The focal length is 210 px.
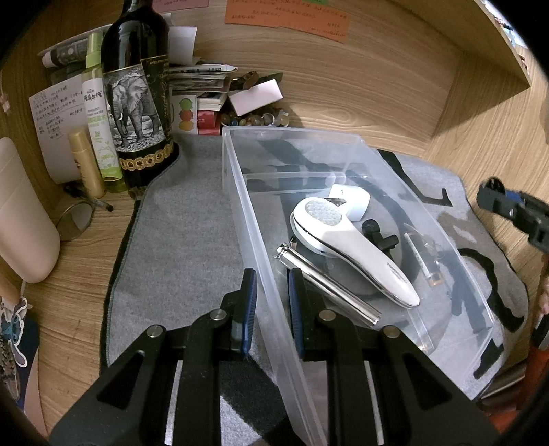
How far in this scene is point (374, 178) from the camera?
215mm

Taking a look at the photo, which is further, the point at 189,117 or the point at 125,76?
the point at 189,117

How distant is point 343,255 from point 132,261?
7.38 inches

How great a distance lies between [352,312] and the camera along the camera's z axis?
0.148 m

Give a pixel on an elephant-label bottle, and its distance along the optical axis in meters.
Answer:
(137, 103), 0.138 meters

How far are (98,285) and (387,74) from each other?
22.05 inches

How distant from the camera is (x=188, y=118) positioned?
0.767 feet

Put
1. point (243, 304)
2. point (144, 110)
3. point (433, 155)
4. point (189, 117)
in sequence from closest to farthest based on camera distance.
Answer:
point (243, 304), point (144, 110), point (189, 117), point (433, 155)

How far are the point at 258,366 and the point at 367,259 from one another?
12.2 centimetres

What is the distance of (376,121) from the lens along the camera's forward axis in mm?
389

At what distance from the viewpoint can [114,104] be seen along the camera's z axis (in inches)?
4.99

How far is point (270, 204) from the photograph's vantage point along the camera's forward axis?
23.1 cm

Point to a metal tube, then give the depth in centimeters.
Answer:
(326, 285), 15.7 centimeters

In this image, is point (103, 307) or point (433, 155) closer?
point (103, 307)

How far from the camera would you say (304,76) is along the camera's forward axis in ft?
1.013

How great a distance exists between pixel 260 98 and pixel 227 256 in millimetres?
224

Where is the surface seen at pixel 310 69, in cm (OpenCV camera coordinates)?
(6.4, -27.0, 29.9)

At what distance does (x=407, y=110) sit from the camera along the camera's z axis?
366 mm

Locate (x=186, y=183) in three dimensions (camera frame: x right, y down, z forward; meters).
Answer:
(-0.101, -0.045, 0.227)
